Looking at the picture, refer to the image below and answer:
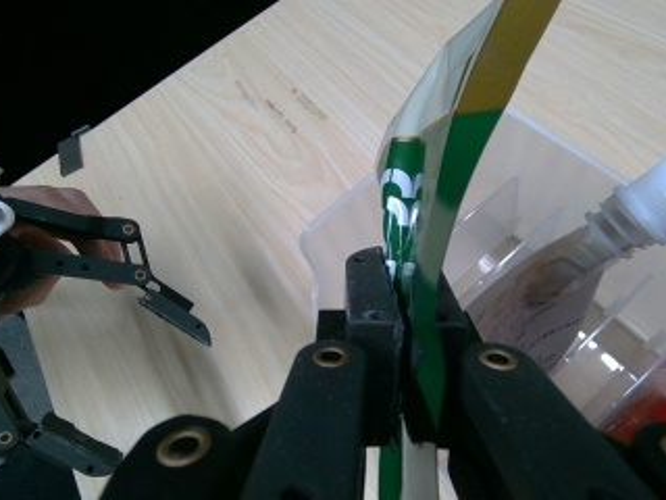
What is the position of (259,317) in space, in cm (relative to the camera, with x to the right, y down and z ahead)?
(-5.0, 4.6, 31.1)

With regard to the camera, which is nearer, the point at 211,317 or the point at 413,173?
the point at 413,173

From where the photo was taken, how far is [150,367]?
315mm

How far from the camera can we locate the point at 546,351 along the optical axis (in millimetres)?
179

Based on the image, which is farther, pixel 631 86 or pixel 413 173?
pixel 631 86

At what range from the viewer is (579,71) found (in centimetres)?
33.1

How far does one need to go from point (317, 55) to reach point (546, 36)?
0.192 m

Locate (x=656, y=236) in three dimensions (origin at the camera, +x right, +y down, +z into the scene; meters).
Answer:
(0.084, -0.004, 0.114)

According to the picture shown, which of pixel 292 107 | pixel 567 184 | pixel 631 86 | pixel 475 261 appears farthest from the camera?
pixel 292 107

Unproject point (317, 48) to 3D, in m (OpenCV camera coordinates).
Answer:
(-0.014, -0.184, 0.413)

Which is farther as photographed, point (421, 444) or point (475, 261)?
point (475, 261)

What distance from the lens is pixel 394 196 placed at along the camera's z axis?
0.302ft

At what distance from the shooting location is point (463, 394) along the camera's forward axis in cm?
6.6

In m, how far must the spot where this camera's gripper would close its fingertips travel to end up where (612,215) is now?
0.065

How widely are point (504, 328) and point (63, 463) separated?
0.623ft

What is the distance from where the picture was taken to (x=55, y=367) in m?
0.335

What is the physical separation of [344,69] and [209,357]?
26.2cm

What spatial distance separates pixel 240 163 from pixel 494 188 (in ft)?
0.677

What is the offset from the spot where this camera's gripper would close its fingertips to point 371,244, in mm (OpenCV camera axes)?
(11, -10, 148)

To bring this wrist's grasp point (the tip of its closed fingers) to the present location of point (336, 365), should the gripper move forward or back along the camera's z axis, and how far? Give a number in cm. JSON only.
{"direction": "back", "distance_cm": 4.4}

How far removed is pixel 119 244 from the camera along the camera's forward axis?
22.1 centimetres

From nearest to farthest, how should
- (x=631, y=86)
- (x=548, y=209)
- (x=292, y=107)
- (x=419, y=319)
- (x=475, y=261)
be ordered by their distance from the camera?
(x=419, y=319) < (x=548, y=209) < (x=475, y=261) < (x=631, y=86) < (x=292, y=107)

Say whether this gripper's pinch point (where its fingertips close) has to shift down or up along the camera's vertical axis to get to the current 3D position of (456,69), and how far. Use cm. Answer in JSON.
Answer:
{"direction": "up", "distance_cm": 3.4}

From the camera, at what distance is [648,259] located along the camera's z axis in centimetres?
20.6

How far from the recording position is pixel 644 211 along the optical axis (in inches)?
4.48

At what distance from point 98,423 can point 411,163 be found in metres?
0.310

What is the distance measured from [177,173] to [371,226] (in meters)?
0.213
